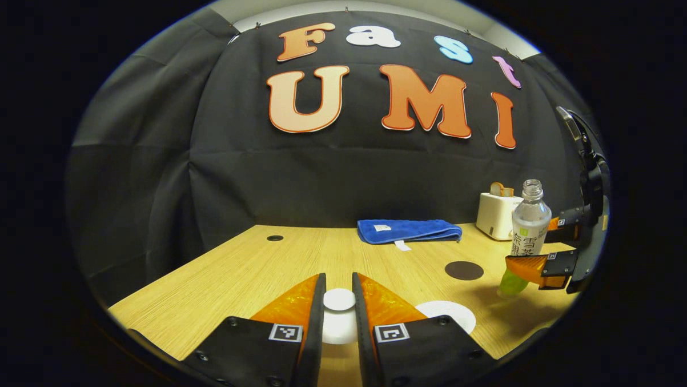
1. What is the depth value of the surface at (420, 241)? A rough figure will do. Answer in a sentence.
The camera is separated from the surface at (420, 241) by 55cm.
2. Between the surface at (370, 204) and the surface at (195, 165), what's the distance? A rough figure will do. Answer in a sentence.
The Euclidean distance from the surface at (370, 204) to the surface at (195, 165) measures 71cm.
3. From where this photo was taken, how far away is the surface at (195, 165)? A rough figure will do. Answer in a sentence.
The picture puts the surface at (195, 165) at a depth of 52cm.
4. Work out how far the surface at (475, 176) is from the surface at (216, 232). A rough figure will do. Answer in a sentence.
Measured in 3D, the distance from the surface at (475, 176) to the surface at (216, 232) is 112cm.
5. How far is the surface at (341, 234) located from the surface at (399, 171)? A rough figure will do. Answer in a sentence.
A string stretched from the surface at (341, 234) to the surface at (399, 171) would measure 34cm.
